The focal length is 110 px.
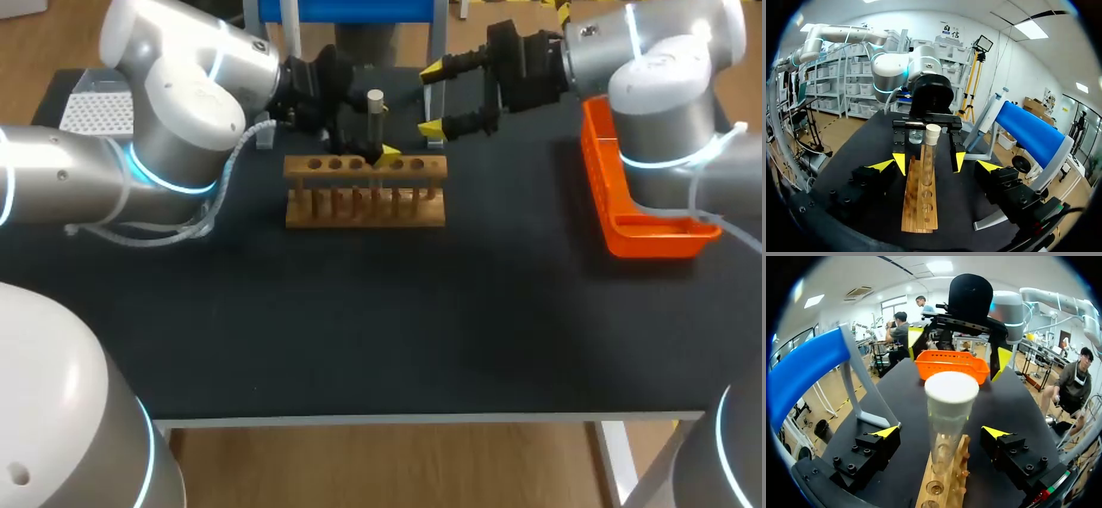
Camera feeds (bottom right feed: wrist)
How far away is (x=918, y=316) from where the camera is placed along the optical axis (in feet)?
14.638

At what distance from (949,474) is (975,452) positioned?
12.5cm

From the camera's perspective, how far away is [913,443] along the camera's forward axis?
23.8 centimetres

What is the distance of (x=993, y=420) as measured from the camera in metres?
0.288

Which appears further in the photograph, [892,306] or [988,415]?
[892,306]

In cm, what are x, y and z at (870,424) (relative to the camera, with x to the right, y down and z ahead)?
(-20.6, 11.1, 27.2)

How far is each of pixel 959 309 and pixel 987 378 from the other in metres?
0.397

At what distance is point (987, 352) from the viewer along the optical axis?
1727 millimetres

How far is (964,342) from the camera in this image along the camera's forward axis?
11.761ft

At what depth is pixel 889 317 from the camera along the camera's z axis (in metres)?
4.713

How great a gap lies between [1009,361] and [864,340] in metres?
3.666

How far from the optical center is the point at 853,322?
5.162 ft

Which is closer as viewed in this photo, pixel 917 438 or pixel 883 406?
pixel 883 406

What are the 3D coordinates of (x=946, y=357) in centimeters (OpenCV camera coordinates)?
(3.3, -14.7, 52.7)

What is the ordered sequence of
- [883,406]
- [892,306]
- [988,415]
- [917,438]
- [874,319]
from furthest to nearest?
[892,306], [874,319], [988,415], [917,438], [883,406]

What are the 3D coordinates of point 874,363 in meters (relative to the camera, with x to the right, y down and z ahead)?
(-1.606, -0.599, 2.399)

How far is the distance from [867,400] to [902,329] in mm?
1399

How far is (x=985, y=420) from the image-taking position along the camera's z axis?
0.291 metres

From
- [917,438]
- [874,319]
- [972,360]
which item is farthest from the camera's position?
[874,319]

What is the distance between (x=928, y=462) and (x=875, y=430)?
210mm

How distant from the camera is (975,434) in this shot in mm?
255

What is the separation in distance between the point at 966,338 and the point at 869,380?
1.607 m

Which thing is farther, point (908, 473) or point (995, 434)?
point (908, 473)
